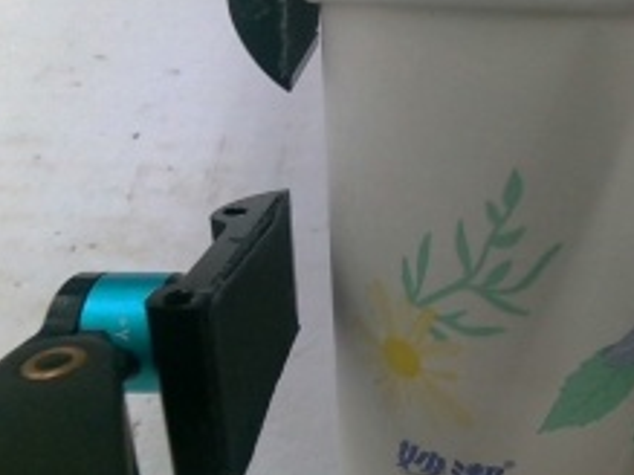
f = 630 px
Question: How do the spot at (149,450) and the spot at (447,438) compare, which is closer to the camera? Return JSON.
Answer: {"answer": "spot at (447,438)"}

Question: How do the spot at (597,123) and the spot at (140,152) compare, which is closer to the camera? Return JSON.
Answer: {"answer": "spot at (597,123)"}

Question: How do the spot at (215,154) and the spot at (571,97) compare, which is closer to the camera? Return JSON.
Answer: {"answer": "spot at (571,97)"}

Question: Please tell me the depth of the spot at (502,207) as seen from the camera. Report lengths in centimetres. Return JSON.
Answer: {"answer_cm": 6.3}

